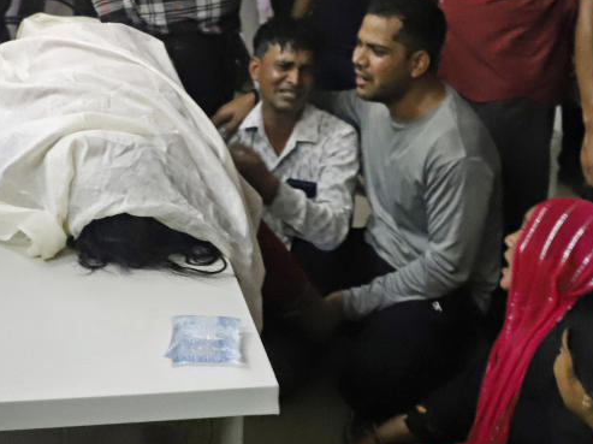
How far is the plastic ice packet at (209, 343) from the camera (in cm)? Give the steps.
Edge pixels: (169, 340), (243, 340)
True size ≈ 9.6 cm
Apparent size = 243 − 169 = 74 px
Focal length ≈ 1060 px
Depth = focal length × true size / apparent size = 1060 × 9.6 / 74 = 137.5 cm
